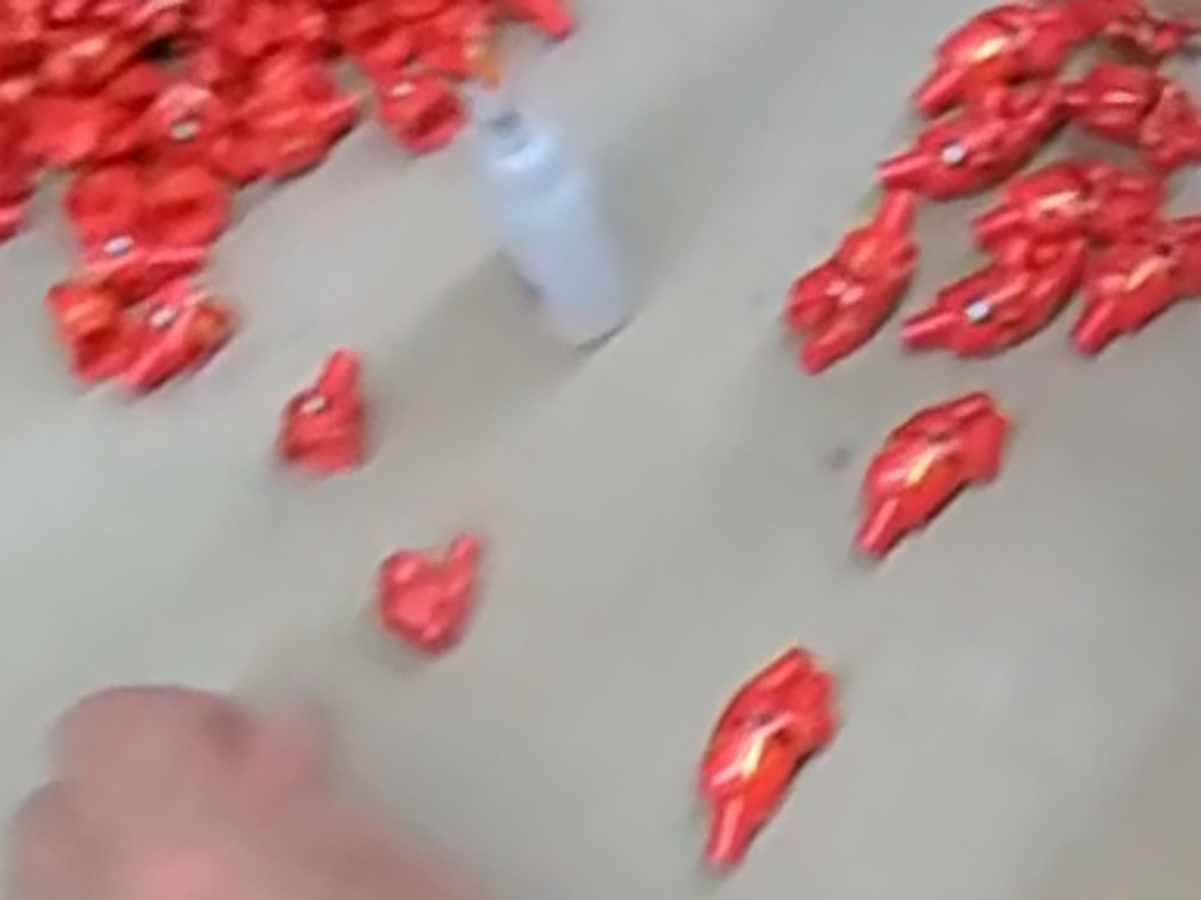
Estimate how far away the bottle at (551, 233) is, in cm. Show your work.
Endpoints: (493, 92), (589, 346)
Physical size ≈ 5.5 cm
Size in pixels = sqrt((589 - 493)^2 + (346 - 92)^2) = 272 px
Focal length ≈ 1780 px
Distance from the camera = focal length * physical size / size in pixels = 1780 * 5.5 / 272 = 36.0 cm
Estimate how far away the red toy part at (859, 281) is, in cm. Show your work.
Endpoints: (919, 207), (789, 344)
Physical size ≈ 4.1 cm
Size in pixels = sqrt((919 - 789)^2 + (344 - 207)^2) = 189 px
Distance from the camera = focal length * physical size / size in pixels = 1780 * 4.1 / 189 = 38.6 cm
